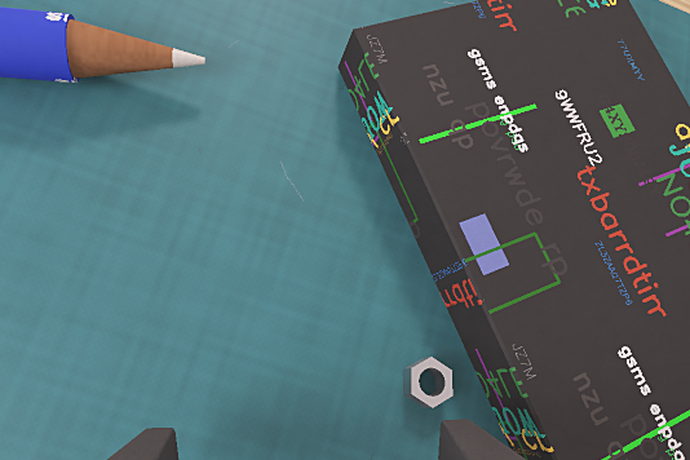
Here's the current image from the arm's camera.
### State the distance between the gripper fingertips and the box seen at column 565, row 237.
(A) 41.8 cm
(B) 20.3 cm
(C) 86.0 cm
(D) 9.8 cm
D

### Should the gripper go up or down in the onboard camera view so it's aimed squarely at the marker?
(A) down
(B) up
B

### Is the arm lined up on the nut, give or take 2 cm?
(A) Yes
(B) No
B

### Point column 414, row 127 — how much sideways and how much up or down to line up?
(A) 3.3 cm left and 7.4 cm up
(B) 3.3 cm left and 7.4 cm down
(C) 3.3 cm right and 7.4 cm down
(D) 3.3 cm right and 7.4 cm up
D

